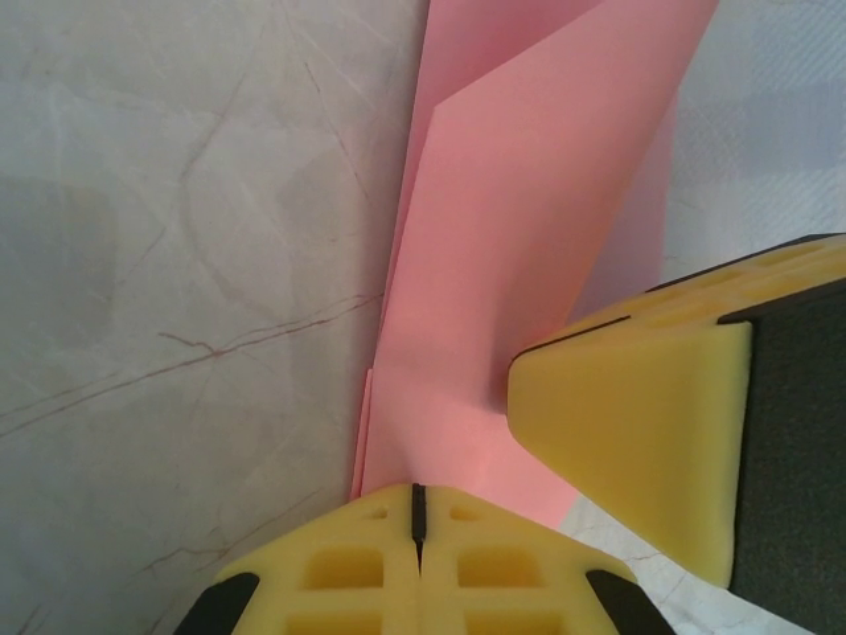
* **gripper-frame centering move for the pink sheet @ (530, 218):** 2.1 cm right and 4.6 cm up.
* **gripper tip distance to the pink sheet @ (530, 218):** 5.9 cm.
